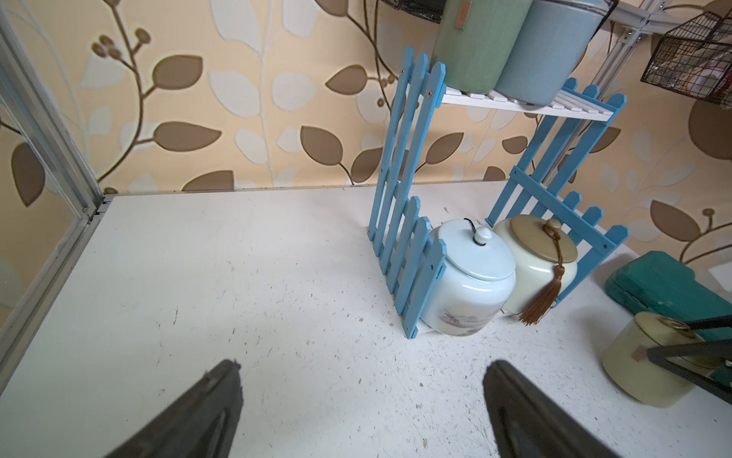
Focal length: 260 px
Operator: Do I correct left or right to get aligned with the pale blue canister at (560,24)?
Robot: Should be right.
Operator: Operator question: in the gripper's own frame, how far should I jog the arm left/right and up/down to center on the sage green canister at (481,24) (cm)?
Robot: It's 10.8 centimeters to the right and 13.8 centimeters up.
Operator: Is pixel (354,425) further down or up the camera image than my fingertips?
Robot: In the camera image, pixel (354,425) appears further down.
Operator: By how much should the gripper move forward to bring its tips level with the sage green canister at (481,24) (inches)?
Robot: 8.9 inches.
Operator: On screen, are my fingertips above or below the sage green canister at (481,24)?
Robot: The fingertips appear below the sage green canister at (481,24) in the photo.
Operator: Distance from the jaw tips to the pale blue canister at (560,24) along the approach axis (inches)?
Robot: 9.6 inches ahead.
